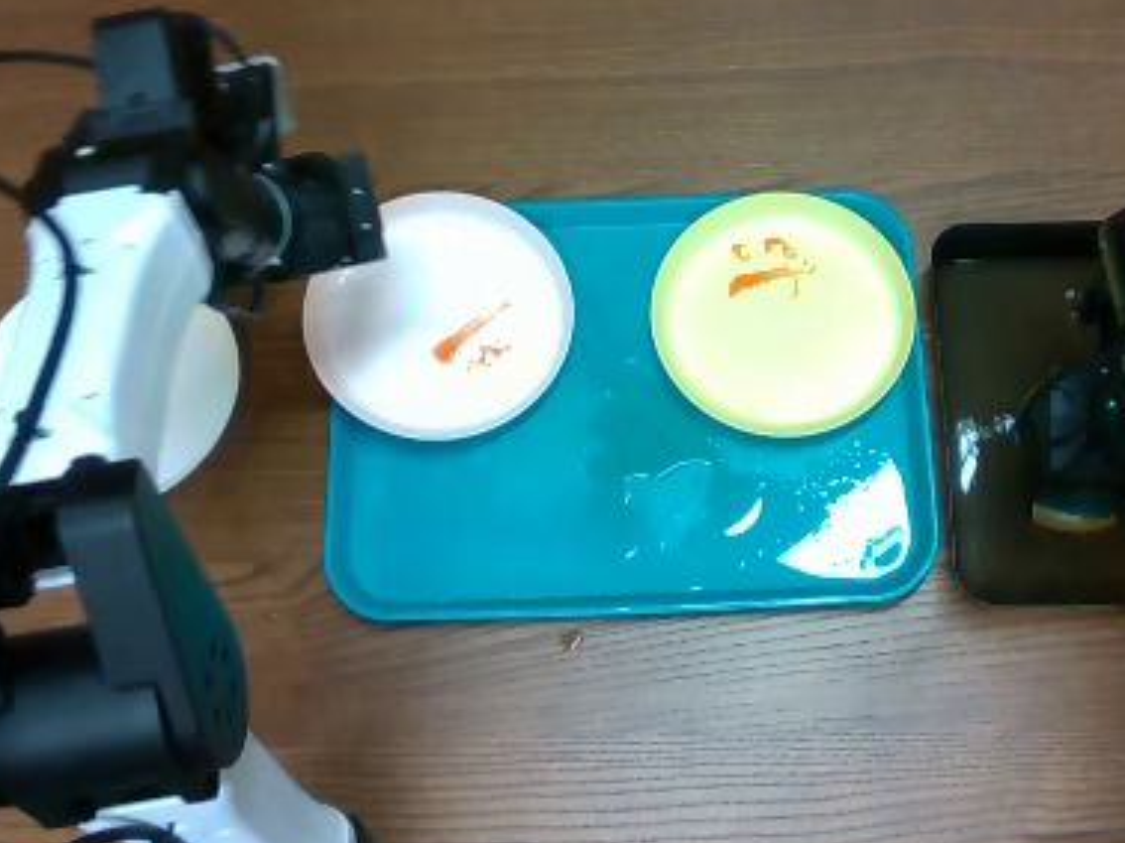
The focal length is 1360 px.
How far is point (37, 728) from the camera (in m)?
0.47
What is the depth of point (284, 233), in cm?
77.3
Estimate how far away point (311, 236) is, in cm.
79.2
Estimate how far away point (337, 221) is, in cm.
79.0
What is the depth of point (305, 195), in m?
0.79
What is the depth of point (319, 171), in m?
0.79
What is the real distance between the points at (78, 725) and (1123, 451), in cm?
55.0
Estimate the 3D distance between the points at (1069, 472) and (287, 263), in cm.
47.1
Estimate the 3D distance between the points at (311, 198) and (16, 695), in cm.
38.3
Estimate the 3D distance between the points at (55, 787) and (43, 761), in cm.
1.3
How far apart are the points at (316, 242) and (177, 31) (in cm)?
14.7
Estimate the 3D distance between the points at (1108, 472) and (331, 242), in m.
0.47
